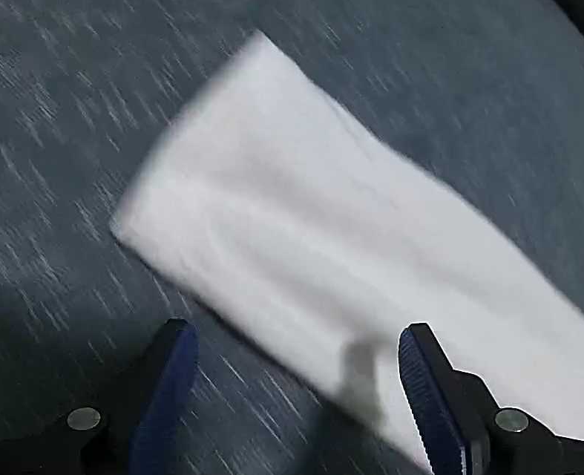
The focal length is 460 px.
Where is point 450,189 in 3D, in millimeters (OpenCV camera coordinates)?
(74, -22, 204)

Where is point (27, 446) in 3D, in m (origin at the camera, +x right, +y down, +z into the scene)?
(-0.047, 0.038, 0.066)

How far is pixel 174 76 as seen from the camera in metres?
0.151

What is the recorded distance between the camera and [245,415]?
0.400ft

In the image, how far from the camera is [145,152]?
13.5 centimetres

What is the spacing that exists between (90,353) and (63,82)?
0.085m

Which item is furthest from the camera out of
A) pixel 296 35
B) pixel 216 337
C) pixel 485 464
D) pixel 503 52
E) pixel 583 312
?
pixel 503 52

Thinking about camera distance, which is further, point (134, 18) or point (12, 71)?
point (134, 18)

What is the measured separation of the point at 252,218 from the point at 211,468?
76 millimetres

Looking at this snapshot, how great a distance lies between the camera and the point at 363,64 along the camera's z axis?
0.209 metres

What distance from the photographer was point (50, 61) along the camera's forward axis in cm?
12.8

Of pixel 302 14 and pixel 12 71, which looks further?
pixel 302 14

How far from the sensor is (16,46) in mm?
124

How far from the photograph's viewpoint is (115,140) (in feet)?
0.432

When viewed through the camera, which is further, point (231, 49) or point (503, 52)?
point (503, 52)

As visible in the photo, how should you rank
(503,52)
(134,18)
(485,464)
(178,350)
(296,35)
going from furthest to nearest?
(503,52)
(296,35)
(134,18)
(178,350)
(485,464)

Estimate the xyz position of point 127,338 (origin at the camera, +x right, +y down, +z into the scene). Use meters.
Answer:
(-0.044, 0.028, 0.115)

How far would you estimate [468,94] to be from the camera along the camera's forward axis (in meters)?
0.257

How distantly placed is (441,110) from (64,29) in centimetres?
19.0

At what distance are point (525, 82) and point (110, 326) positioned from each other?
350 millimetres

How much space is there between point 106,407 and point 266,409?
0.058m

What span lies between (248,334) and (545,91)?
35.3 cm

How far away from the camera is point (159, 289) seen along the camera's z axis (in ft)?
0.404
